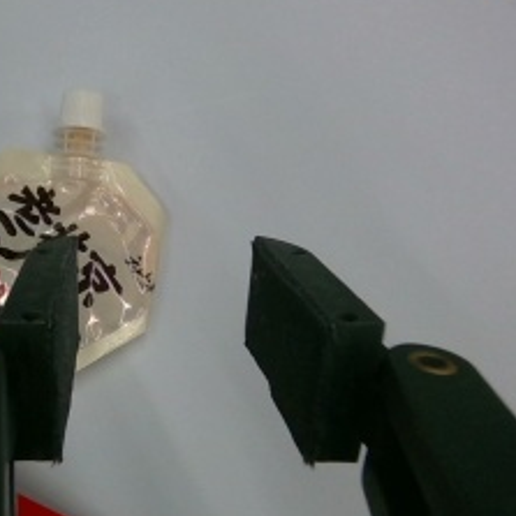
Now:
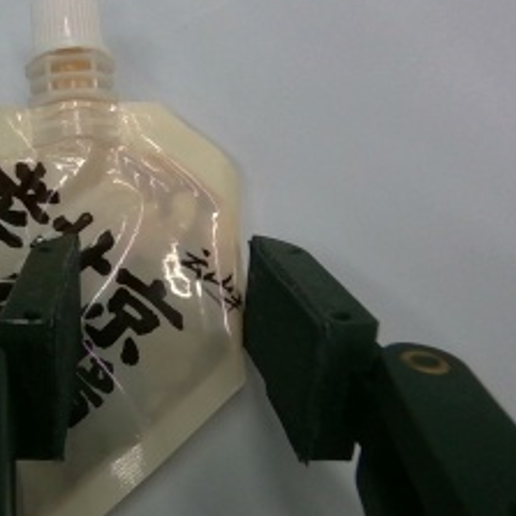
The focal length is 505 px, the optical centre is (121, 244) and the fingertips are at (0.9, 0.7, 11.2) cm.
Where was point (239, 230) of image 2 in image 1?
[160, 249]
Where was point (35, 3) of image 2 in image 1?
[66, 95]
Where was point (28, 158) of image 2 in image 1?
[46, 184]
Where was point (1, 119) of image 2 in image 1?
[33, 158]
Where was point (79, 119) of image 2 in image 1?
[81, 168]
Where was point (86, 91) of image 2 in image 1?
[86, 152]
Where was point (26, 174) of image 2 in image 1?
[43, 194]
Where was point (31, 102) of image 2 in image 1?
[52, 152]
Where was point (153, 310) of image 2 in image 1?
[107, 280]
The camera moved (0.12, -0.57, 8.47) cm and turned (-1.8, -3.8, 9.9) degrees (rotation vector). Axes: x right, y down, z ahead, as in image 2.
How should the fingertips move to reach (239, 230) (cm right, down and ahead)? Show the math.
Same point in image 1: (160, 249)
Lens distortion: small
Corrected for the turn = (160, 249) rotated by (1.8, 3.8, -9.9) degrees = (193, 223)
Shift in x = 193 - 239 = -46 px
Pixels from centre = 193 - 121 = 72 px
Depth = (focal length × move right - pixels from centre × move ahead) / shift = (505 × 0.12 - 72 × 8.47) / (-46) = (60.6 - 609.84) / (-46) = -549.24 / (-46) = 11.9 cm
Right of the camera = (x - centre x) × depth / focal length = (239 - 121) × 11.9 / 505 = 2.8 cm
Down from the camera = (y - centre y) × depth / focal length = (230 - 244) × 11.9 / 505 = -0.3 cm
From the fingertips = (right, down, depth) - fingertips = (2.8, -0.3, 11.9) - (0.9, 0.7, 11.2) = (1.9, -1.0, 0.7) cm
Between the fingers? maybe
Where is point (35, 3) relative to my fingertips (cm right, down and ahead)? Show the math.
Same point in image 1: (66, 95)
Lens distortion: small
Corrected for the turn = (66, 95) rotated by (1.8, 3.8, -9.9) degrees = (73, 88)
Shift in y = 88 - 3 = 85 px
Pixels from centre = 88 - 244 = -156 px
Depth = (focal length × move down - pixels from centre × move ahead) / shift = (505 × (-0.57) - (-156) × 8.47) / 85 = (-287.85 - (-1321.32)) / 85 = 1033.47 / 85 = 12.2 cm
Right of the camera = (x - centre x) × depth / focal length = (35 - 121) × 12.2 / 505 = -2.1 cm
Down from the camera = (y - centre y) × depth / focal length = (3 - 244) × 12.2 / 505 = -5.8 cm
From the fingertips = (right, down, depth) - fingertips = (-2.1, -5.8, 12.2) - (0.9, 0.7, 11.2) = (-3.0, -6.5, 1.0) cm
Between the fingers? no
